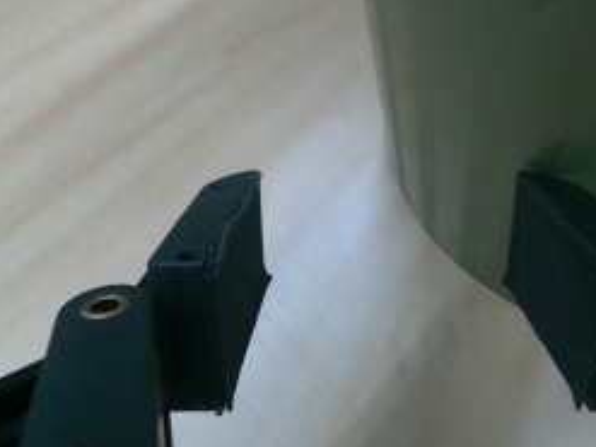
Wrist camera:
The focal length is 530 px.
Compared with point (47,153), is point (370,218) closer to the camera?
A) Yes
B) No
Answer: A
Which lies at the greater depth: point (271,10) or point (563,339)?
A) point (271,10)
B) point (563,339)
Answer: A
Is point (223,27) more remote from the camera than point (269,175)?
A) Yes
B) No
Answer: A
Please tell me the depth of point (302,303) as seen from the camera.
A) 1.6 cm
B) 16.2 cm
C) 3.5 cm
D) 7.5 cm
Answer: B
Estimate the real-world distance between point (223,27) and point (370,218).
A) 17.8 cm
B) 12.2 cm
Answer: B
